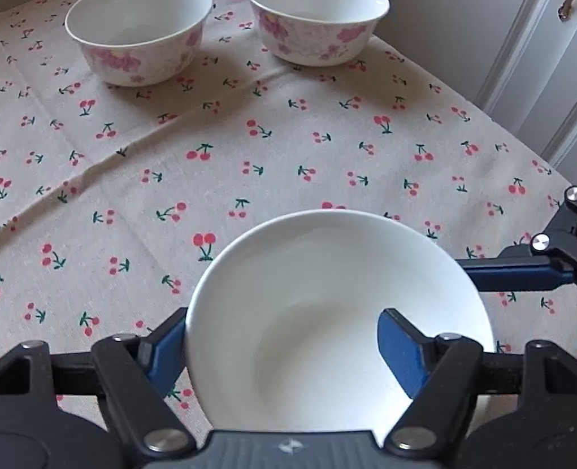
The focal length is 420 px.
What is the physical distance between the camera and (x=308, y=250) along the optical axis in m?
0.164

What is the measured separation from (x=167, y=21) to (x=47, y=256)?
8.42 inches

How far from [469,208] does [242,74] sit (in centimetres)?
18.9

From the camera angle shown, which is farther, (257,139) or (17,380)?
(257,139)

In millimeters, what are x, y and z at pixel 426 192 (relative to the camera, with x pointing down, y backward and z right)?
(-26, -257, 88)

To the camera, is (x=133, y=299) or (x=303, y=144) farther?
(x=303, y=144)

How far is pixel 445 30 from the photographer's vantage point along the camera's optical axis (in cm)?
65.5

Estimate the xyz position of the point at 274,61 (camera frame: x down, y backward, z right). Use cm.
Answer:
(-13.7, -31.5, -1.1)

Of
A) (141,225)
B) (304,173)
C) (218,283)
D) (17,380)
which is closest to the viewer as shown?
(17,380)

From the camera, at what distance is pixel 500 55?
60.5cm

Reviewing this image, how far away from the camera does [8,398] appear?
6.6cm

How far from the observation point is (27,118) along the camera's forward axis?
0.845 feet

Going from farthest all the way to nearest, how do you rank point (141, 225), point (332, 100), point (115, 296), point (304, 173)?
1. point (332, 100)
2. point (304, 173)
3. point (141, 225)
4. point (115, 296)

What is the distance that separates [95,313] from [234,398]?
3.79 inches

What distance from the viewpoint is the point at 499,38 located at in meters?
0.588

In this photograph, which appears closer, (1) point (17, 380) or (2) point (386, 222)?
(1) point (17, 380)

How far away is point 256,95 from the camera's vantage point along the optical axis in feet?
0.945

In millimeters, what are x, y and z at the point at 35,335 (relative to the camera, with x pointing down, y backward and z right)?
(53, -183, -129)

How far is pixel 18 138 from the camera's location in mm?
248

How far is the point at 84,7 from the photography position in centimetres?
26.0

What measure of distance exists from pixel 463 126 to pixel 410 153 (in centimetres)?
6.3

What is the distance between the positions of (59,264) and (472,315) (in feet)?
0.665

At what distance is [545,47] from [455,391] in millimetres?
675
